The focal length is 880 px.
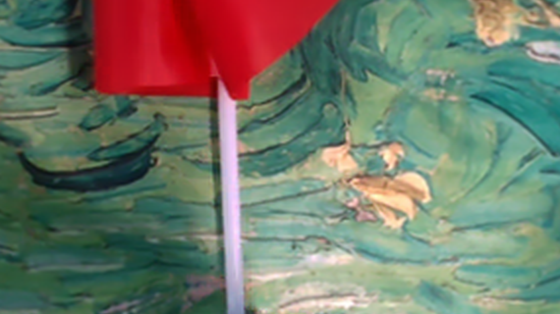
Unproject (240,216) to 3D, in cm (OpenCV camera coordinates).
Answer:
(-1.3, 1.9, 28.5)

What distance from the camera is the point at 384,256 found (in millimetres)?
289

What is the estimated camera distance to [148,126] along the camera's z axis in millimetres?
280

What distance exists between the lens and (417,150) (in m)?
0.289

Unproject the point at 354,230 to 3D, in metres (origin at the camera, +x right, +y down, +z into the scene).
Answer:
(0.024, 0.024, 0.288)

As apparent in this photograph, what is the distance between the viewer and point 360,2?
284 millimetres

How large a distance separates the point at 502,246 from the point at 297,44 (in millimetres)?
93

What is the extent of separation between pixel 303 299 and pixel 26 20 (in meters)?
0.125

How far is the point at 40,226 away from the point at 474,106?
0.144m

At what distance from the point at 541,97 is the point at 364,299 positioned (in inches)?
3.43

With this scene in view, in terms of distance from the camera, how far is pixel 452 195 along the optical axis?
0.953 ft

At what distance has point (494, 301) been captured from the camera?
0.959 feet

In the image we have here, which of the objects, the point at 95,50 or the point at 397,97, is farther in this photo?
the point at 397,97

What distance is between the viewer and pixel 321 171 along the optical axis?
11.27 inches

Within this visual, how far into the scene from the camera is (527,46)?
11.44 inches

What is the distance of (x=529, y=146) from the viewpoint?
0.292 meters

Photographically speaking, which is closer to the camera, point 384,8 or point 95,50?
point 95,50

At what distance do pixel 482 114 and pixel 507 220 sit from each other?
3.5 centimetres

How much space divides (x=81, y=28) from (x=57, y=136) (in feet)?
0.115

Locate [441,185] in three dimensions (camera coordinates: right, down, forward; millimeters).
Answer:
(52, 9, 290)
